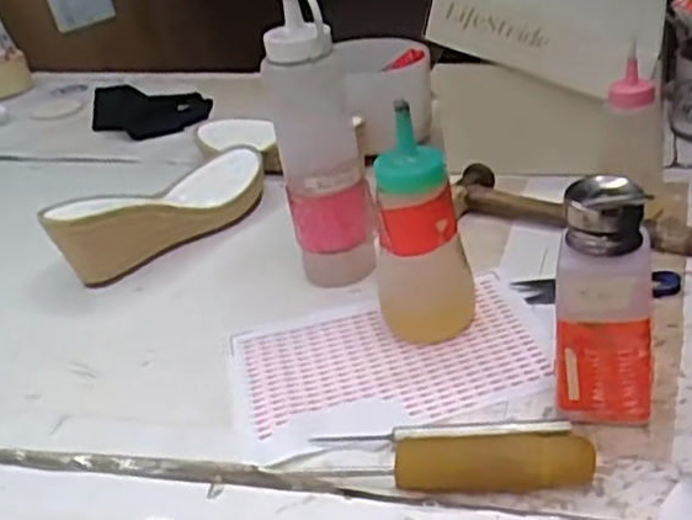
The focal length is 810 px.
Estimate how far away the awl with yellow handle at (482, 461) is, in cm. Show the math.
Edges: (391, 469), (596, 463)
Physical size ≈ 11.1 cm
Size in pixels = √((596 − 391)² + (469 − 463)²) = 205 px
Depth = focal length × physical size / size in pixels = 810 × 11.1 / 205 = 43.9 cm
